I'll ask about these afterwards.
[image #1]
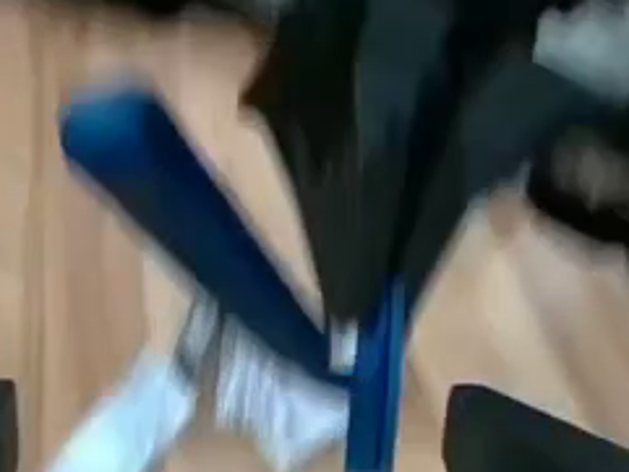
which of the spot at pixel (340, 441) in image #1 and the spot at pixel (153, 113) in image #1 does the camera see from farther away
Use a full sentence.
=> Of the pair the spot at pixel (340, 441) in image #1 and the spot at pixel (153, 113) in image #1, the one farther out is the spot at pixel (340, 441) in image #1.
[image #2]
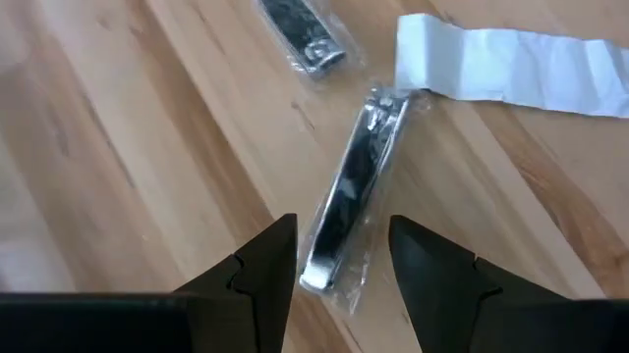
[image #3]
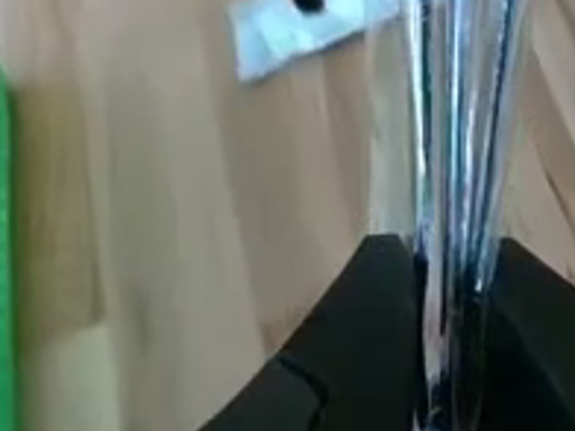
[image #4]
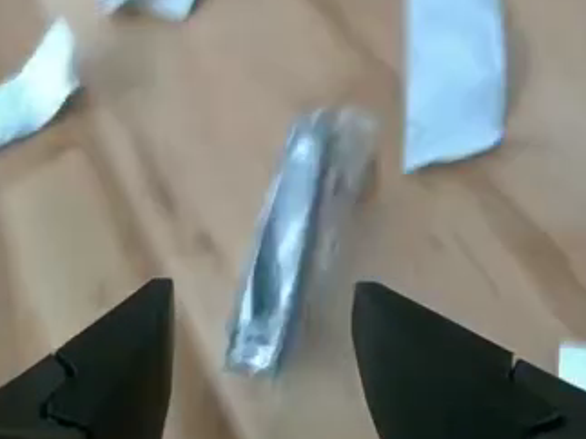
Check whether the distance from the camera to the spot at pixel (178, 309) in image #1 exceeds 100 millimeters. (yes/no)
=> yes
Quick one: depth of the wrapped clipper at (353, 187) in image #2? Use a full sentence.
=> The depth of the wrapped clipper at (353, 187) in image #2 is 115 millimeters.
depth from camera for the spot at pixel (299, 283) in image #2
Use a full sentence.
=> The distance between the lens and the spot at pixel (299, 283) in image #2 is 121 millimeters.
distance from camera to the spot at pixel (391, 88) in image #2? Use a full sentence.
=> The distance from the camera to the spot at pixel (391, 88) in image #2 is 123 millimeters.
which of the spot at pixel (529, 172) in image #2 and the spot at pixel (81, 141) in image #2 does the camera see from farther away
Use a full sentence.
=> Ranking the spot at pixel (529, 172) in image #2 and the spot at pixel (81, 141) in image #2 by depth, the farther comes out as the spot at pixel (81, 141) in image #2.
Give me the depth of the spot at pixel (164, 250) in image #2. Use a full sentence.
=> The range from the camera to the spot at pixel (164, 250) in image #2 is 129 millimeters.
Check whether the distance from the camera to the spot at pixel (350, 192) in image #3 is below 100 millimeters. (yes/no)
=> no
